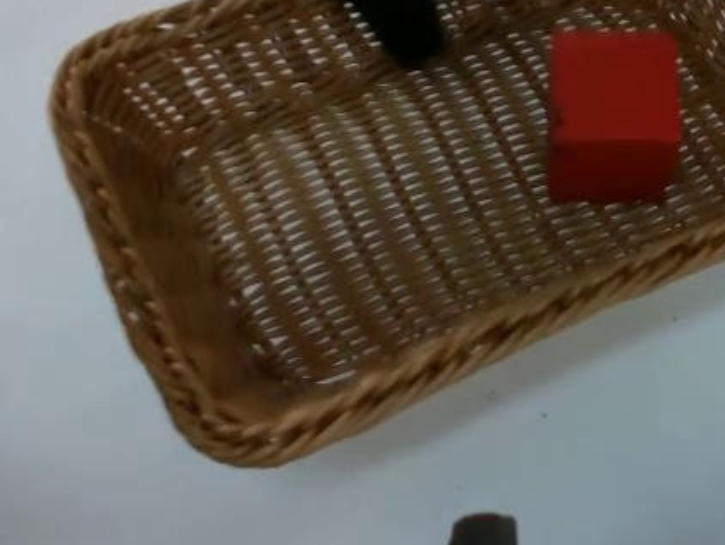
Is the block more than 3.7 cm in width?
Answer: yes
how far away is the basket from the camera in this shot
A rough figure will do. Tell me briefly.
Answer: The basket is at a depth of 53 cm.
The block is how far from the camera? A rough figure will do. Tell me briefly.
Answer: The range from the camera to the block is 49 cm.
